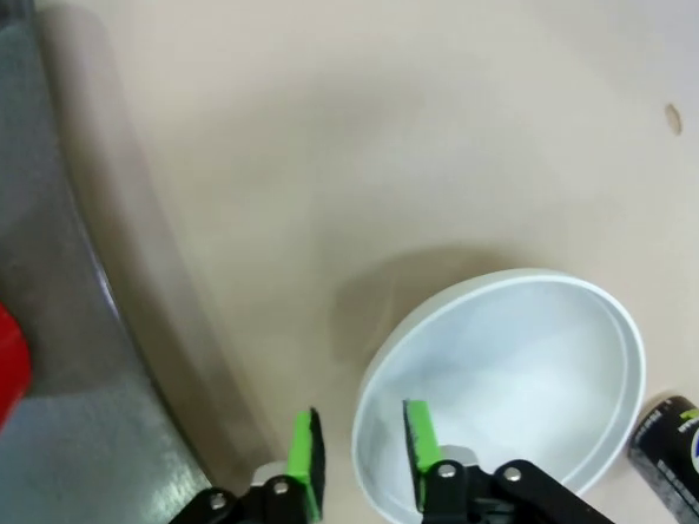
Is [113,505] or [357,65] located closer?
[357,65]

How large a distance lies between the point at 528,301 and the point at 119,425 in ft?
0.623

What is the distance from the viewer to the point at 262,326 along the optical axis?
0.550 feet

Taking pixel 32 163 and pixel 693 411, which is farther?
pixel 693 411

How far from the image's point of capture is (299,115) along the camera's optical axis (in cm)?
15.0

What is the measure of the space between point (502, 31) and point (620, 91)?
0.202 feet

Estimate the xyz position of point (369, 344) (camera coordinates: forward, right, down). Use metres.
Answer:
(0.172, 0.008, 0.033)

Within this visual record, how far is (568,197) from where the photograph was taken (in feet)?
0.531

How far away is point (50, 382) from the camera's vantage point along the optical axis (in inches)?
6.53

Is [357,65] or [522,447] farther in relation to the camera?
[522,447]

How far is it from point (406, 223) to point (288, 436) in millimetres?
107

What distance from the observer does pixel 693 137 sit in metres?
0.157

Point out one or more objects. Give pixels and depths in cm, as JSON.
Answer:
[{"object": "bowl", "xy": [522, 377], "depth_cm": 16.9}]

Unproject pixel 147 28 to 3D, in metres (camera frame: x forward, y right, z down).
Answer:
(0.137, -0.078, -0.091)

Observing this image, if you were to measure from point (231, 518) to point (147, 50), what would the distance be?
16.2 cm

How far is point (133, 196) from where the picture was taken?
0.152 m

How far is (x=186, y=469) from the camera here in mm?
180

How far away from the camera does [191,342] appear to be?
16.8 cm
